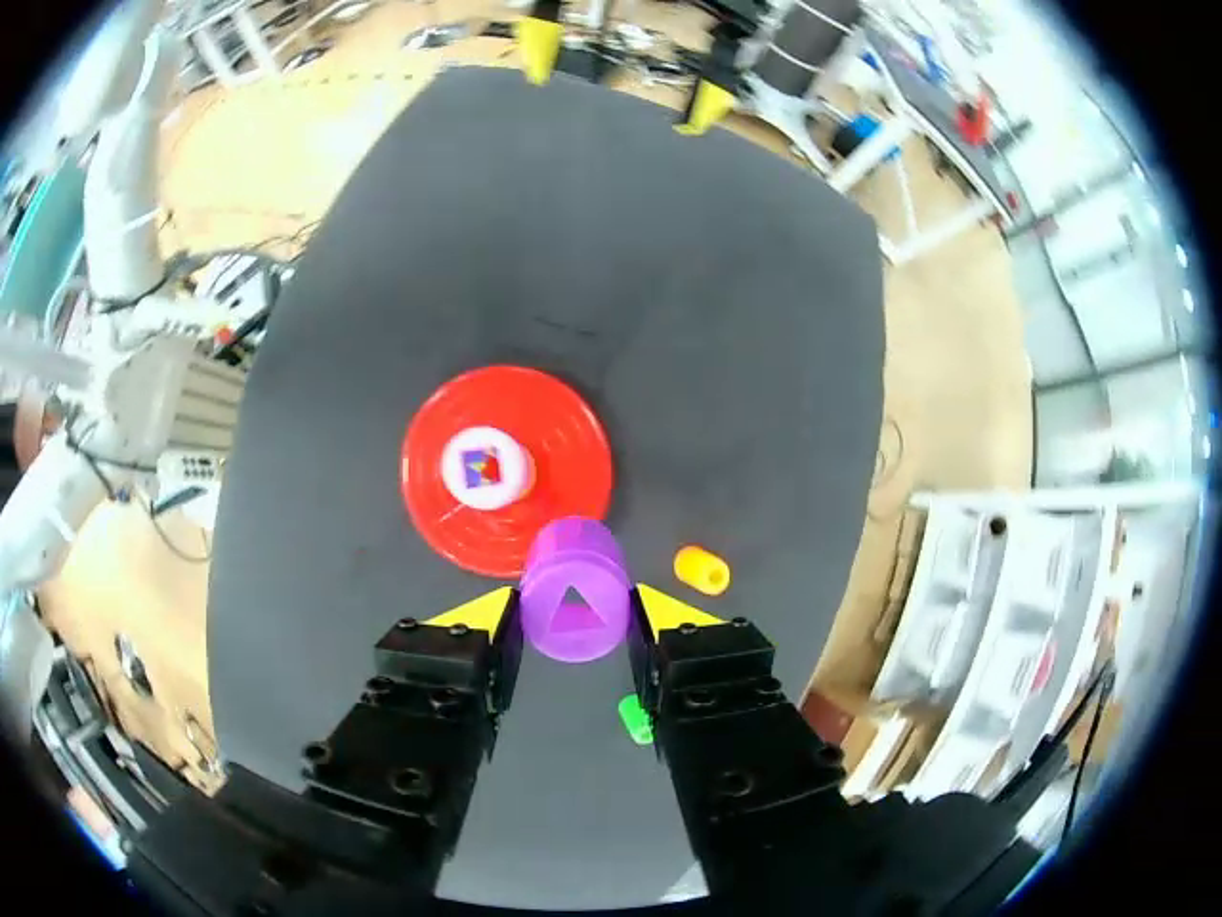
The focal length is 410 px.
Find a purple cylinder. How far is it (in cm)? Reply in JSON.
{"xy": [575, 587], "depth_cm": 10.4}
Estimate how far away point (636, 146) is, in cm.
35.8
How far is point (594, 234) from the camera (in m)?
0.35
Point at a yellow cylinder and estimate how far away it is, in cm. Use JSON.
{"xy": [701, 572], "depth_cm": 30.5}
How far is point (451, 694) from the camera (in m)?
0.07
